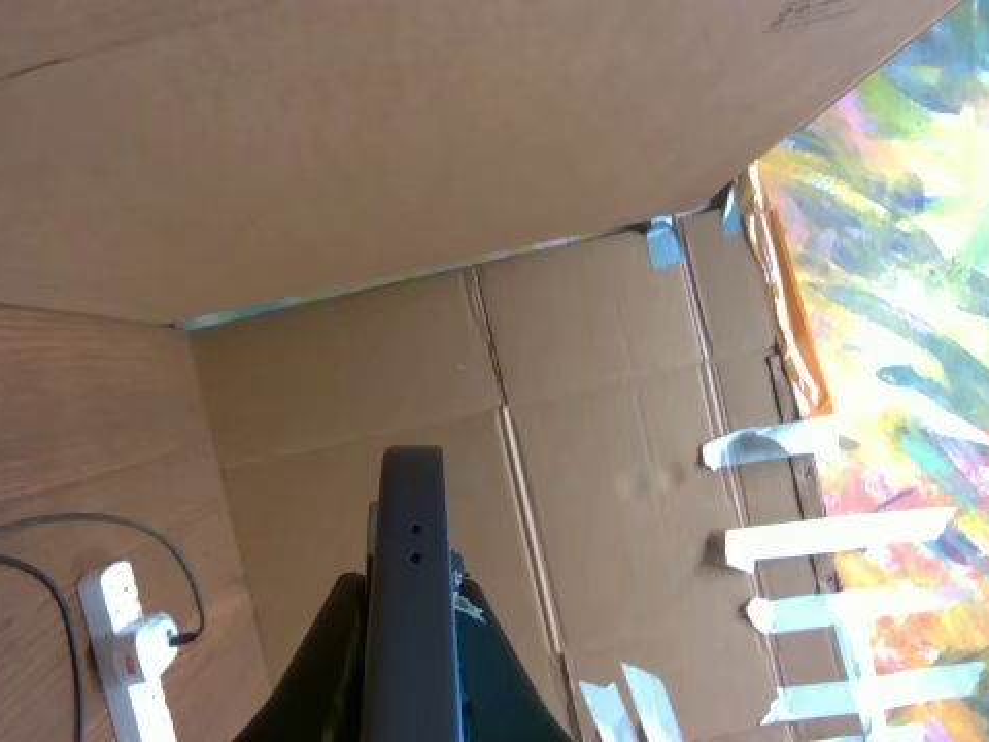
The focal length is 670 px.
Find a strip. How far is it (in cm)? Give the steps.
Pixel: (895, 526)
Opposite edges: (726, 552), (945, 525)
Apparent size = sqrt((945 - 726)^2 + (552 - 525)^2) = 221 px
Physical size: about 30.9 cm
Distance from the camera = focal length * physical size / apparent size = 670 * 30.9 / 221 = 93.7 cm
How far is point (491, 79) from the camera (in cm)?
37.7
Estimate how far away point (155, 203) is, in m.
0.441
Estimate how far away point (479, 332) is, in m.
0.971
